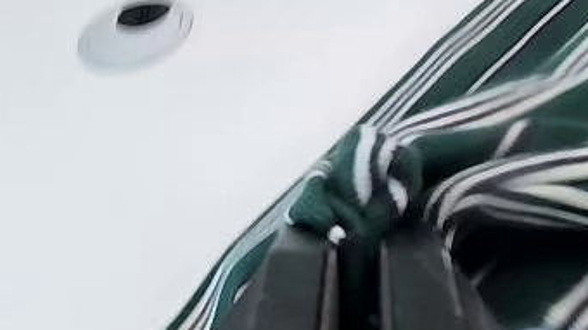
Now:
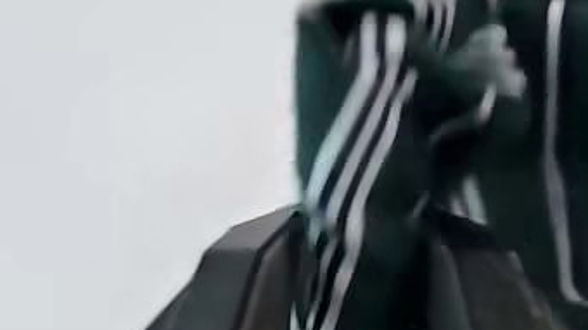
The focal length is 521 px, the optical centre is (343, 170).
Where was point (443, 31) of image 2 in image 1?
moved
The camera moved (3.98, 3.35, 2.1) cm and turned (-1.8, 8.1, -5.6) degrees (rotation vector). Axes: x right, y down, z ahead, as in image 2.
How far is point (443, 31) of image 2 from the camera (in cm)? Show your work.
In image 1: it moved, so can't triangulate
Depth ≈ 8.7 cm
